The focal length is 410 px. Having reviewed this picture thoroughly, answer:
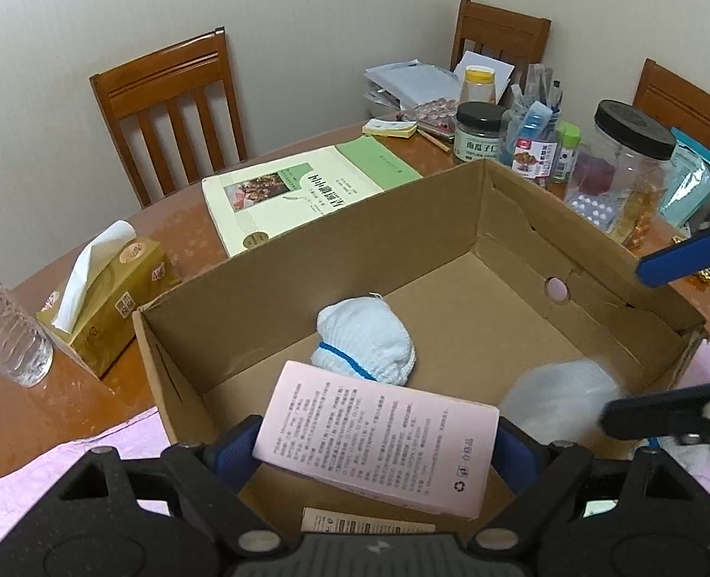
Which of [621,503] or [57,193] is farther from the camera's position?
[57,193]

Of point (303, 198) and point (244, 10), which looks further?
point (244, 10)

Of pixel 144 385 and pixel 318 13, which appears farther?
pixel 318 13

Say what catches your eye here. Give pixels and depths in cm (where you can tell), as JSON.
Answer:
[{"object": "pink cloth", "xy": [31, 503]}, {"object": "pen holder", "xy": [534, 119], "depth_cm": 36.6}, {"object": "pink printed carton", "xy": [377, 439], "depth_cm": 11.0}, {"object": "pale green book", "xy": [300, 194], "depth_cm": 41.2}, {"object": "open cardboard box", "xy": [329, 232], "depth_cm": 25.5}, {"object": "gold tissue box", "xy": [111, 297], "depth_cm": 29.4}]

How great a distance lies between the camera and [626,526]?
0.165 feet

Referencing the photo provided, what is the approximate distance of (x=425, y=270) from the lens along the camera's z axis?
0.34 metres

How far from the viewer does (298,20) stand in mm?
943

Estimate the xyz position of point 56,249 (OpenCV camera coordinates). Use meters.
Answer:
(-0.892, -0.139, 0.965)

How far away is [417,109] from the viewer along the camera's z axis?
57.0 cm

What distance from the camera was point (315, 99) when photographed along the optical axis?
114.2 centimetres

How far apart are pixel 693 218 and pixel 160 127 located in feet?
4.29

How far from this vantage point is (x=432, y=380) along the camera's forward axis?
0.27 m

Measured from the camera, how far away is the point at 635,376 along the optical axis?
23.5 centimetres

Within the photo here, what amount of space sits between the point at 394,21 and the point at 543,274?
105.6 cm

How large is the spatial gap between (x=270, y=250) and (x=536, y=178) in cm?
32.0

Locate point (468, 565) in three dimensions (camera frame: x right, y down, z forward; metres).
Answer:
(0.017, 0.042, 0.049)

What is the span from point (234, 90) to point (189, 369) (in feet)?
3.14

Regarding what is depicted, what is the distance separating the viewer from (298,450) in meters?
0.11
